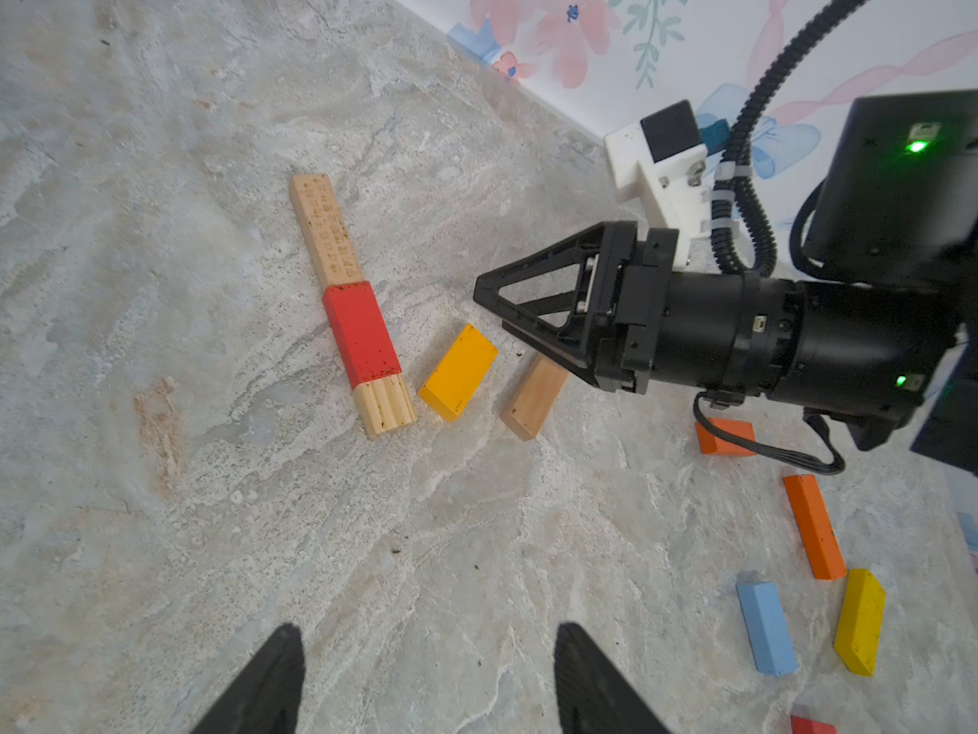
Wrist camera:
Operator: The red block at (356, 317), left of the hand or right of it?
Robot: My answer: left.
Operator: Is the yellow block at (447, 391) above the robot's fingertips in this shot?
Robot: Yes.
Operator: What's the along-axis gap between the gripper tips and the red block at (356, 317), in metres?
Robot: Close to 0.192 metres.
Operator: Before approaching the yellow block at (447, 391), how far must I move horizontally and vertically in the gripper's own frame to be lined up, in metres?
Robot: Shift 0.010 metres right and 0.037 metres down.
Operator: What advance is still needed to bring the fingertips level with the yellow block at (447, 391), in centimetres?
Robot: Approximately 18.5 centimetres.
